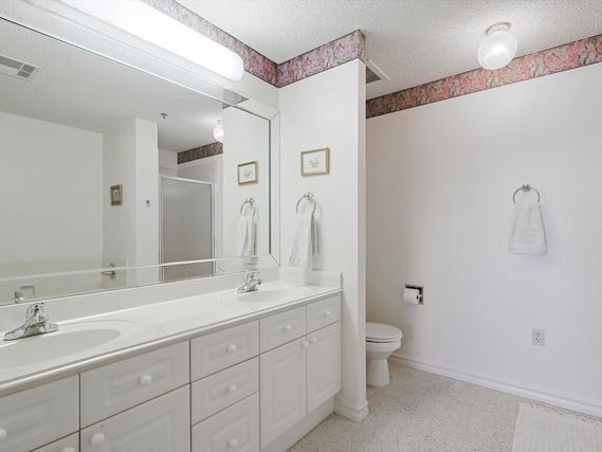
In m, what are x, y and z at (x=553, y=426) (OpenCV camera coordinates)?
(1.50, 1.19, 1.86)

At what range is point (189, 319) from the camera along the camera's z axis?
4.37 ft

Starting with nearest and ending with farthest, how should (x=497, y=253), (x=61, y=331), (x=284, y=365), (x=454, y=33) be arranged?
(x=61, y=331) < (x=284, y=365) < (x=454, y=33) < (x=497, y=253)

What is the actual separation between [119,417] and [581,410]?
8.65 ft

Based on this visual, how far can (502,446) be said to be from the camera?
170 centimetres

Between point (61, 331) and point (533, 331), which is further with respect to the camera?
point (533, 331)

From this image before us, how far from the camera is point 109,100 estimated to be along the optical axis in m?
1.51

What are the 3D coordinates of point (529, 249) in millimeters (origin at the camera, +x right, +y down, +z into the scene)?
(1556, 158, 2139)

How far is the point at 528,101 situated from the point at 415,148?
83cm

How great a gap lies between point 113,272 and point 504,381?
2.66 meters

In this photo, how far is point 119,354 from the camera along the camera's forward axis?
3.24 ft

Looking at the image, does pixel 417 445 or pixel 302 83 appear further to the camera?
pixel 302 83

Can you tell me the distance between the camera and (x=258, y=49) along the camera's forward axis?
2.14 metres

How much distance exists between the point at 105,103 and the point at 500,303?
9.15ft

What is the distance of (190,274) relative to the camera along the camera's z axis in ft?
5.97

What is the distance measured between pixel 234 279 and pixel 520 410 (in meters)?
2.03

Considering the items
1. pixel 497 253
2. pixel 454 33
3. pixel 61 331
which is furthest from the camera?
pixel 497 253

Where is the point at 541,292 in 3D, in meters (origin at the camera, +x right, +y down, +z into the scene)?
(1.66, 0.46, 2.17)

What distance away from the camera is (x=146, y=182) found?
1.66 meters

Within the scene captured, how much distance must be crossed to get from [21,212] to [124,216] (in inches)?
15.0

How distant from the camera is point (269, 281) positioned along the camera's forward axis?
228 centimetres

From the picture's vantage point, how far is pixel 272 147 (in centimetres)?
236

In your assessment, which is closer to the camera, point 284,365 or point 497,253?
point 284,365
